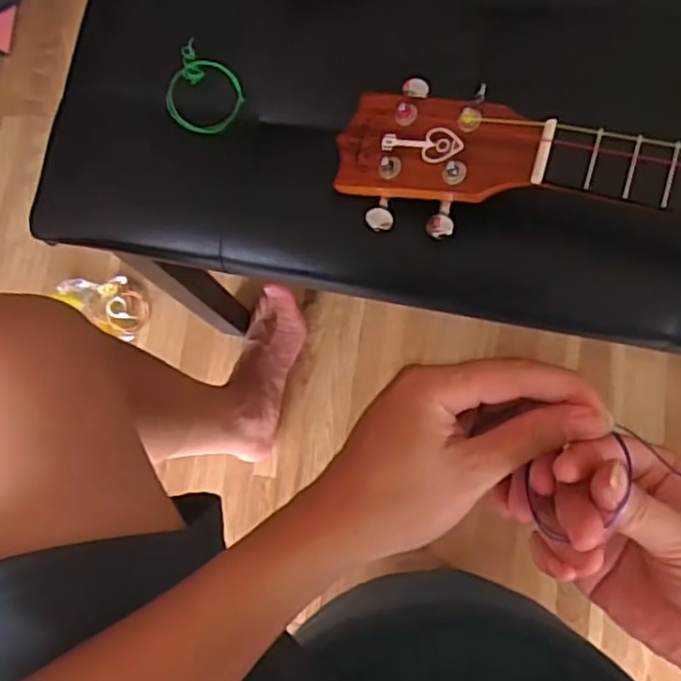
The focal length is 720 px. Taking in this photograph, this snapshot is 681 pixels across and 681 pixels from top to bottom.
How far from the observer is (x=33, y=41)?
3.613 ft

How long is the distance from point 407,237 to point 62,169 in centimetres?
24.3

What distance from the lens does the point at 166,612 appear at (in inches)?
12.40

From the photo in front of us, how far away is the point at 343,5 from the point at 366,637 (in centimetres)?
42.6

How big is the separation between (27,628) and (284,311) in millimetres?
558

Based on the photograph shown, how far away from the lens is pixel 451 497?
0.302m

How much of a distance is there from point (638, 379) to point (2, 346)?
2.479ft

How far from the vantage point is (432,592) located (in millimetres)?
720

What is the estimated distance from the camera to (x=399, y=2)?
47.8 cm

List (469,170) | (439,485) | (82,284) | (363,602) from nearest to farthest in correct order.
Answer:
(439,485), (469,170), (363,602), (82,284)

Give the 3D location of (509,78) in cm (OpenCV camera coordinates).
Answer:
(11.0, -17.0, 46.3)

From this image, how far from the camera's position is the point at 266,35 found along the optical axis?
0.479 meters

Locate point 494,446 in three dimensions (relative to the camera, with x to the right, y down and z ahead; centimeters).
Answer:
(6.5, 4.4, 30.1)

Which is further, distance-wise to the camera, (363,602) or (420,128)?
(363,602)

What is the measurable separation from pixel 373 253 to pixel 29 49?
911mm

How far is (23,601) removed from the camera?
0.364m

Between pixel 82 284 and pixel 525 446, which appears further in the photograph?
pixel 82 284

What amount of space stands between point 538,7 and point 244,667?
43.2cm

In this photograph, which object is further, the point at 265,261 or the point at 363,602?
the point at 363,602

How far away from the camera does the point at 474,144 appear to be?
404 mm

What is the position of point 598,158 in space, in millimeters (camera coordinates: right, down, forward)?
(136, -96, 376)

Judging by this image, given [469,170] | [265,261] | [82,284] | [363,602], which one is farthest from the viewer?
[82,284]

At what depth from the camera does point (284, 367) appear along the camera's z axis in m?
0.877
